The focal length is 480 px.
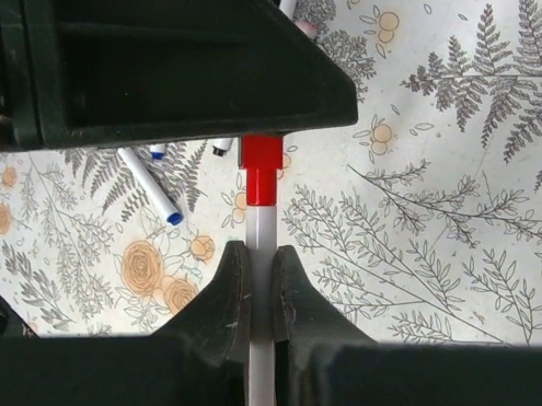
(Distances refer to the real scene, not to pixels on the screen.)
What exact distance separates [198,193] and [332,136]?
99 mm

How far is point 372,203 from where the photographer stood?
10.10 inches

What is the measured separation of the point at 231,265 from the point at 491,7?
0.193 meters

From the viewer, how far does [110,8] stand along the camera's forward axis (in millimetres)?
108

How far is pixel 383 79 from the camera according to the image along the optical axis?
0.253 metres

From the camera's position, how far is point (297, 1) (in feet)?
0.911

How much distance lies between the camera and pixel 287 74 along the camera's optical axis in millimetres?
126

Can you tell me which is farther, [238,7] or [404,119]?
[404,119]

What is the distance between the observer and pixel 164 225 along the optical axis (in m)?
0.328

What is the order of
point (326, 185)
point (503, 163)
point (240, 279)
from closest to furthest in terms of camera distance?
point (240, 279)
point (503, 163)
point (326, 185)

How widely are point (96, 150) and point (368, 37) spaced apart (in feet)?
0.718

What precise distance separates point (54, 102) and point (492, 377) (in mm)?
91

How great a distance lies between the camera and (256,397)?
0.120m

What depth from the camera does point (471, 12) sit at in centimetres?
23.2

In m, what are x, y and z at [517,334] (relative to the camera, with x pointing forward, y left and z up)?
(0.223, -0.116, -0.062)

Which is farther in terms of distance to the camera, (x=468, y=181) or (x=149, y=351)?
(x=468, y=181)

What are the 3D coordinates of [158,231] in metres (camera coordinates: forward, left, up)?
(0.331, 0.079, -0.020)

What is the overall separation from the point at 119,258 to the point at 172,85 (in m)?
0.260

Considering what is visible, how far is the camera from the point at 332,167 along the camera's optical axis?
268 mm

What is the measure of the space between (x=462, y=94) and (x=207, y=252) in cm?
17.9

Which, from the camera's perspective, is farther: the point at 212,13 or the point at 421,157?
the point at 421,157

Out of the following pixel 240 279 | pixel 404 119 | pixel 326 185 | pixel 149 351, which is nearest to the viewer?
pixel 149 351

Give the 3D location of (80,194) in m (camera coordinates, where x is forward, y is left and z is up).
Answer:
(0.370, 0.149, 0.007)
